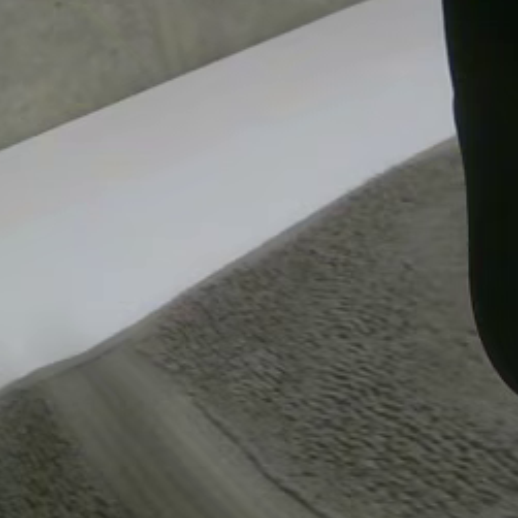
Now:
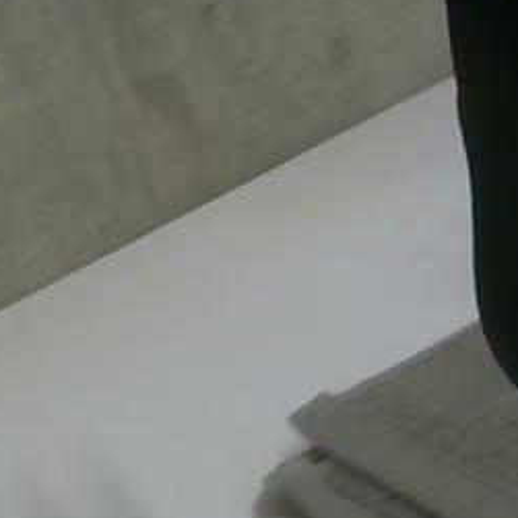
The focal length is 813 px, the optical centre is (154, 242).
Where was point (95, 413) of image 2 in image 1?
[97, 252]
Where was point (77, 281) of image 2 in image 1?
[74, 130]
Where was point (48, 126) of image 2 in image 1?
out of view
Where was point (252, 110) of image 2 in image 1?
out of view
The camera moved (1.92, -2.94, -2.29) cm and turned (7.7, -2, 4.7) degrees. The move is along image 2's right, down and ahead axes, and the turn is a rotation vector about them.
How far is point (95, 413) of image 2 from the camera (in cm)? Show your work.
Same point in image 1: (97, 252)
Lens distortion: small
With the camera's turn undone = (97, 252) rotated by (-7.7, 2, -4.7) degrees = (131, 365)
Shift in y = 365 - 413 = -48 px
Pixels from centre = 365 - 242 = 123 px
Depth = (focal length · move down - pixels from centre · move ahead) / shift = (813 · (-2.94) - 123 · (-2.29)) / (-48) = (-2390.22 - (-281.67)) / (-48) = -2108.55 / (-48) = 43.9 cm
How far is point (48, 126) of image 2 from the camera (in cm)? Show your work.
Same point in image 1: out of view, so can't triangulate
Depth by eye ≈ 65.7 cm
